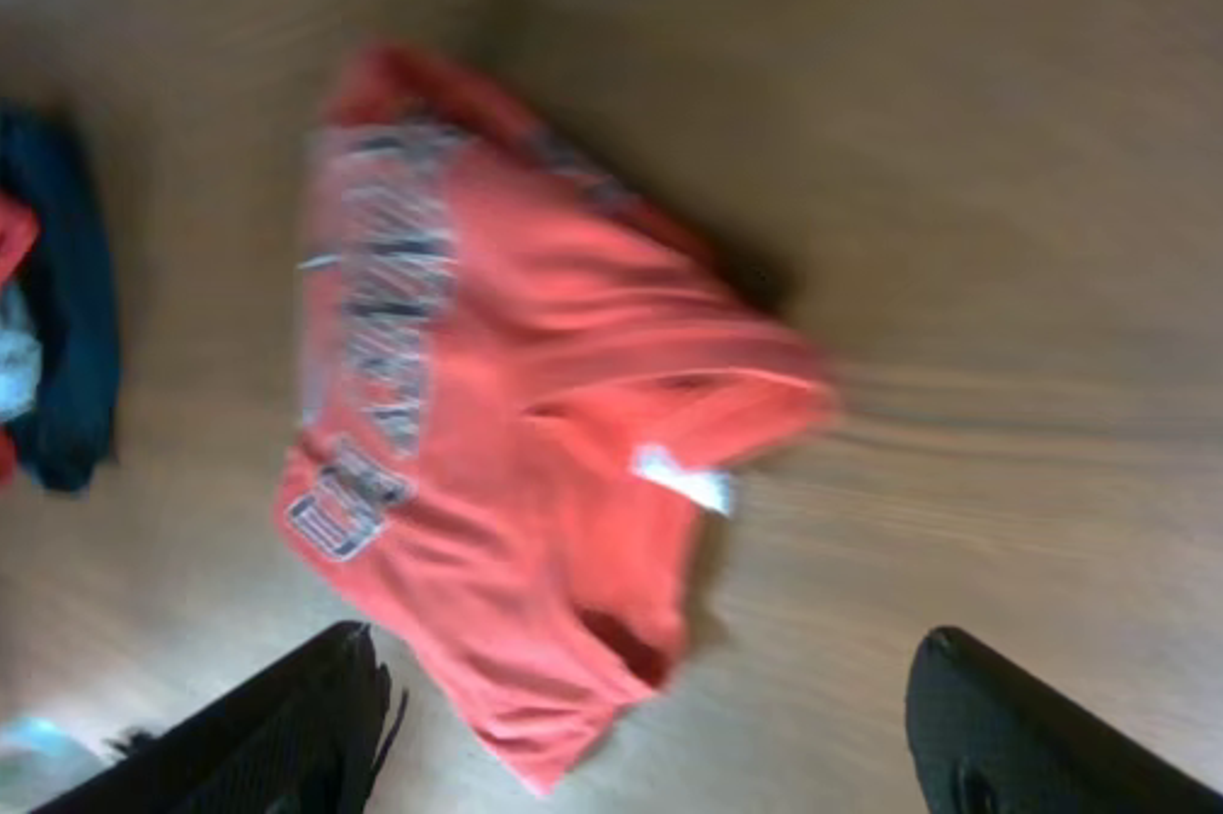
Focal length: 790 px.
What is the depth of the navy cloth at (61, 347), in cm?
57.5
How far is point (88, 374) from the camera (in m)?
0.55
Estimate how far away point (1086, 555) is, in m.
0.24
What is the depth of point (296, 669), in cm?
7.7
